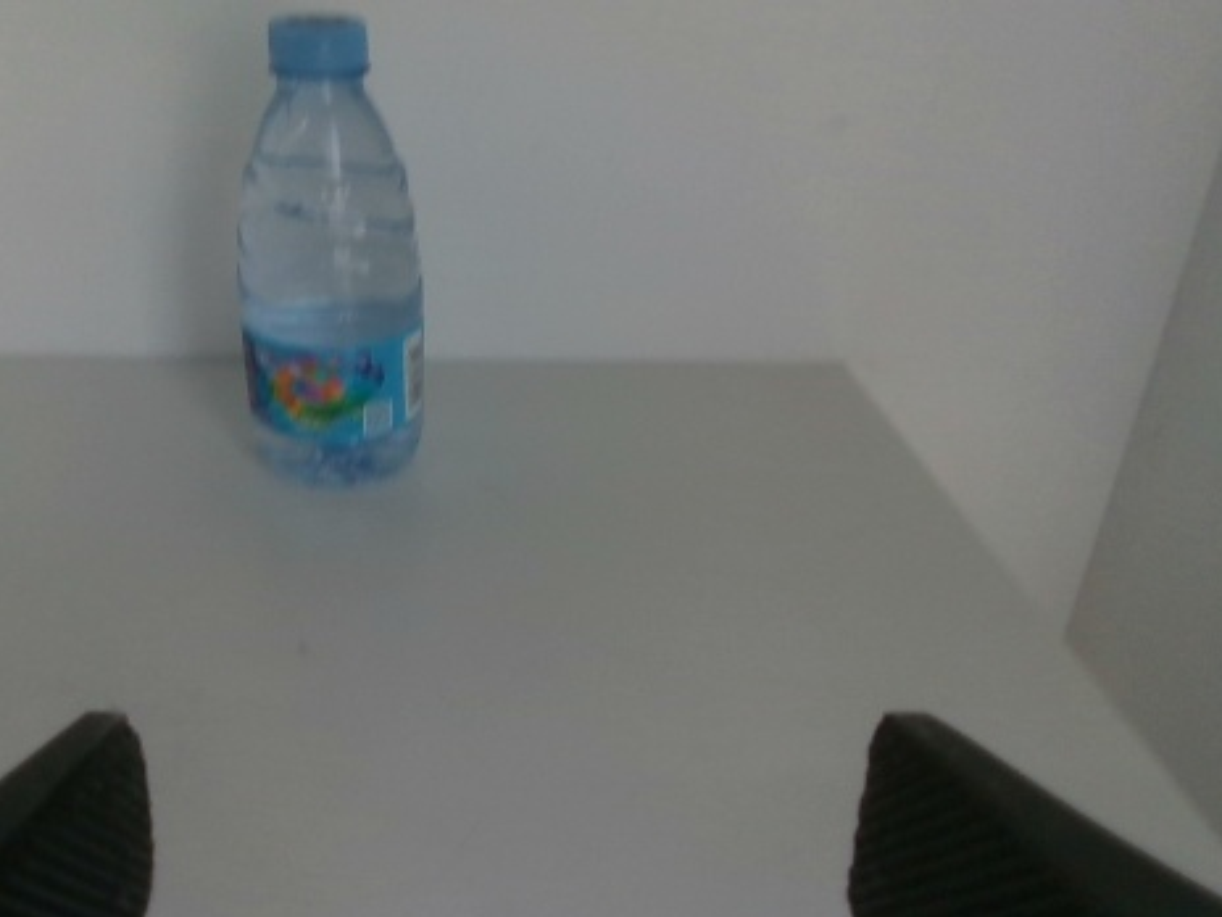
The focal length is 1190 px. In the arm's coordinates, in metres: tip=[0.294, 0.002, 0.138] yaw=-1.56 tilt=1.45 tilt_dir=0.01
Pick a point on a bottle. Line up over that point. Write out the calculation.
Bottle: at (327, 251)
Where the gripper would land: below the picture
Gap right in the picture ~ -0.044 m
Gap up in the picture ~ 0.297 m
Picture right, in the arm's axes = (cos(yaw), sin(yaw)) = (cos(-1.56), sin(-1.56)) = (0.011, -1.000)
Picture up, in the arm's axes = (-sin(yaw), cos(yaw)) = (1.000, 0.011)
Move = gap right * picture right + gap up * picture up = -0.044 * (0.011, -1.000) + 0.297 * (1.000, 0.011) = (0.297, 0.047) m
New position = tip + move = (0.294, 0.002) + (0.297, 0.047) = (0.591, 0.049) m
Length of the move = sqrt(0.297**2 + 0.047**2) = 0.301 m
Lined up already (within 0.02 m)? 0.301 >= 0.02, so no
